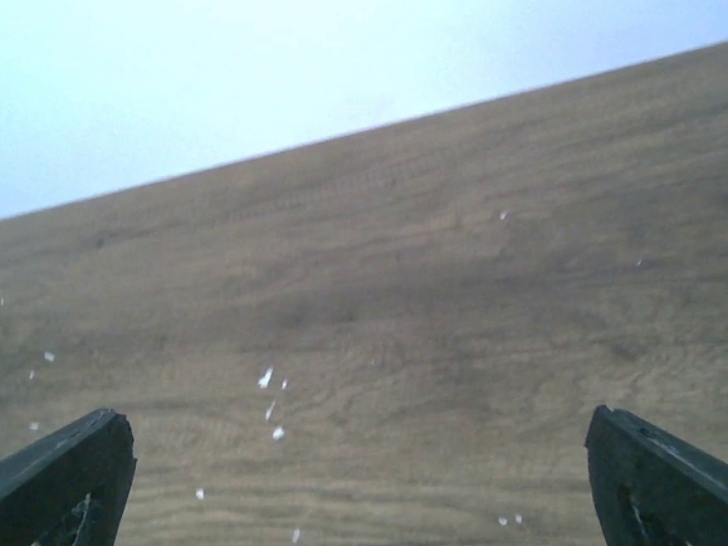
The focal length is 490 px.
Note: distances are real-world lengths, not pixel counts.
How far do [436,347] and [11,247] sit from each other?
0.55 m

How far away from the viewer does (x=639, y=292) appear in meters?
0.33

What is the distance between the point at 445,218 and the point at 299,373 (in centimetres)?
17.6

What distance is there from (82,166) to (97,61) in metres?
0.15

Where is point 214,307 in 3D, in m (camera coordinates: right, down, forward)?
(-0.131, 0.030, 0.427)

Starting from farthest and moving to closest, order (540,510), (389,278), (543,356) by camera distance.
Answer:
(389,278) → (543,356) → (540,510)

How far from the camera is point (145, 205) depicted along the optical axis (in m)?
0.56

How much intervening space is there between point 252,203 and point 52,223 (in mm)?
286

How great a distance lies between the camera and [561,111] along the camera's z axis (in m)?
0.46

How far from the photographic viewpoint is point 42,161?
0.57 metres

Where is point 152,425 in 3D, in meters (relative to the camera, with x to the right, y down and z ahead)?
(-0.160, 0.115, 0.367)

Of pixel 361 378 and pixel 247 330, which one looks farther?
pixel 247 330

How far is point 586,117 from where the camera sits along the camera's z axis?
1.467ft

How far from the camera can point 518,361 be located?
321 mm

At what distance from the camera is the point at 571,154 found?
0.42 metres

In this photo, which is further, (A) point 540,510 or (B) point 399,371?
(B) point 399,371

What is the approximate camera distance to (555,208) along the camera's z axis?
39.1cm

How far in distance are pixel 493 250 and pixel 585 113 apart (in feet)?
0.58

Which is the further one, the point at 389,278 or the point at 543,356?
the point at 389,278

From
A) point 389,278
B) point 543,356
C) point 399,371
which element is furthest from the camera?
point 389,278

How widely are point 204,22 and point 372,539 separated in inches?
17.47

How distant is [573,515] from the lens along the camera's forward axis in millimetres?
261

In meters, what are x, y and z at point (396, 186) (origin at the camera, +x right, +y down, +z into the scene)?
(0.031, -0.081, 0.460)
